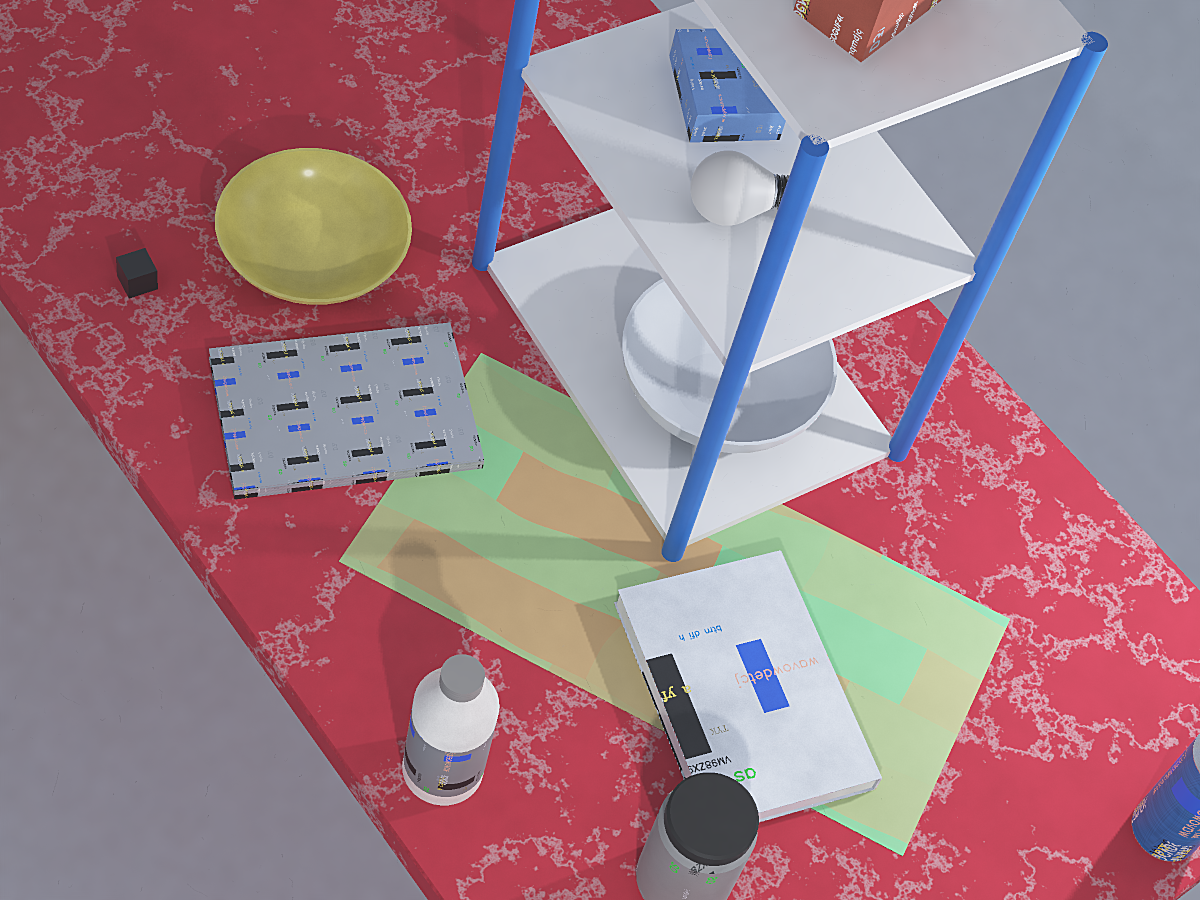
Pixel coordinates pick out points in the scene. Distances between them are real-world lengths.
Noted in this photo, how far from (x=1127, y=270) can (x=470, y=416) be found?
1694 mm

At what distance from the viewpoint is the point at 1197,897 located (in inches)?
105.94

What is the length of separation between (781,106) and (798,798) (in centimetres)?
54.0

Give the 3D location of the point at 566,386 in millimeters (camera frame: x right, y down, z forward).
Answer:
(-27, -52, 1823)

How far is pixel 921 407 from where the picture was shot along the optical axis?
5.809 feet

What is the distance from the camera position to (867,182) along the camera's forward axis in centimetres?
166.3

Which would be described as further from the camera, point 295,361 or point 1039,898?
point 295,361

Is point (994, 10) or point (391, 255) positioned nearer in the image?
point (994, 10)

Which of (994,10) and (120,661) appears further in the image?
(120,661)

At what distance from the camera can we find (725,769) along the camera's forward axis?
1638mm

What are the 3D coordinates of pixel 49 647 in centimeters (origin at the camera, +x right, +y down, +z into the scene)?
(-65.5, 23.5, 264.3)

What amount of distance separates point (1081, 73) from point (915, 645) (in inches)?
19.78

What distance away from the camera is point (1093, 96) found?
3.400 m

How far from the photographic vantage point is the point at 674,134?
1.660 m

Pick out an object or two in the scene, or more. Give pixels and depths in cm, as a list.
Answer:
- book (747, 684): 168.0 cm
- bottle (450, 732): 152.1 cm

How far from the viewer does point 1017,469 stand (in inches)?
72.94

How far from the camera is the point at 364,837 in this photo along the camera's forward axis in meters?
2.573

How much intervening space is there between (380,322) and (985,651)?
1.835 feet
